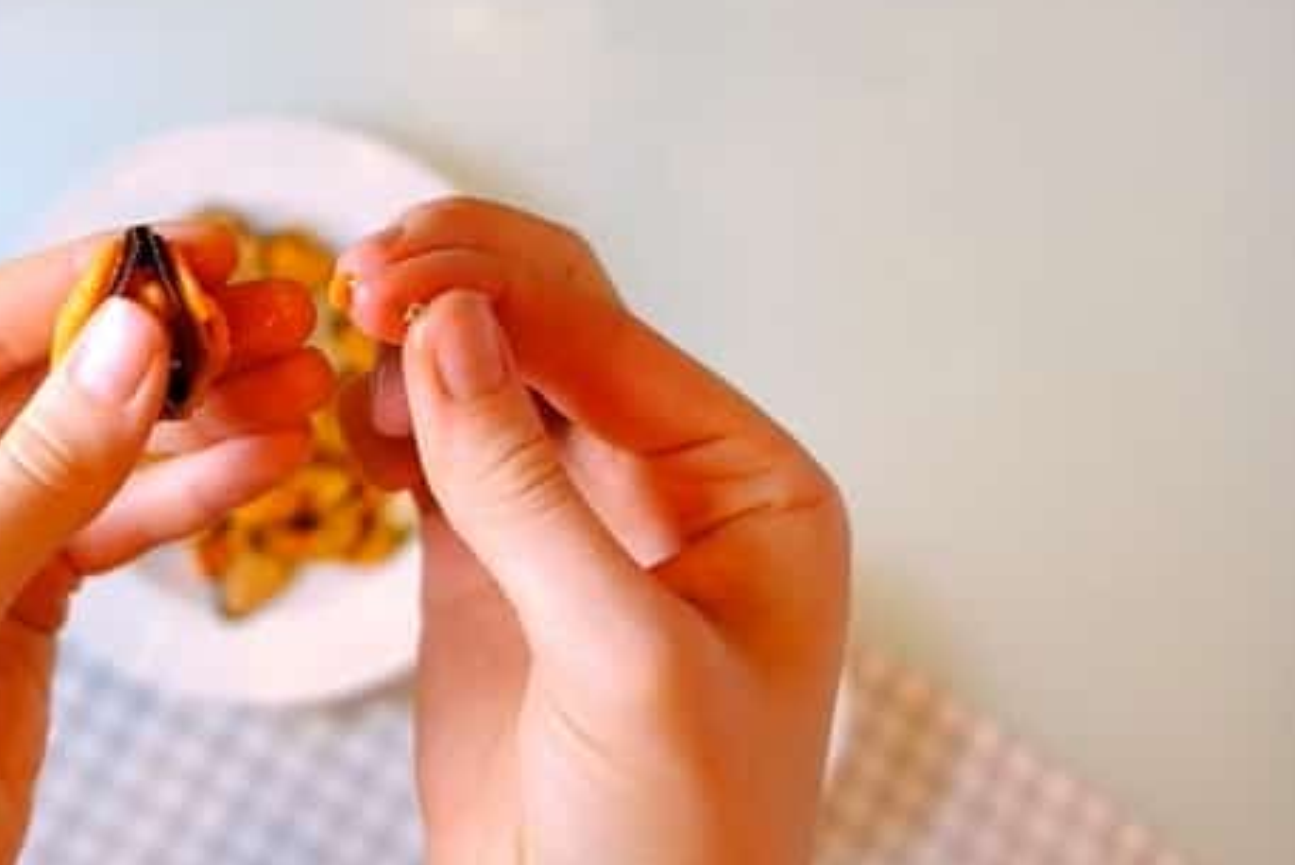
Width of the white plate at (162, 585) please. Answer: 22.2 cm
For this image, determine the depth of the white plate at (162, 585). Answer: 104.2 cm
